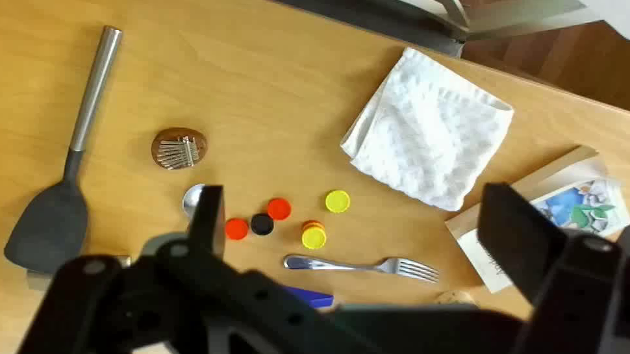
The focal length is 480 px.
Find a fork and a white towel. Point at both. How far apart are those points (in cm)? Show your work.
Fork: pixel (389, 265), depth ~ 65.7 cm
White towel: pixel (432, 130), depth ~ 56.4 cm
Offset across the image ~ 18.7 cm
Depth offset = 65.7 - 56.4 = 9.3 cm
Total distance = sqrt(offset across the image**2 + depth offset**2) = sqrt(18.7**2 + 9.3**2) = 20.9 cm
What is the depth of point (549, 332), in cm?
7.9
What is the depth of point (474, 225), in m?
0.606
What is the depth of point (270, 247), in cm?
66.1
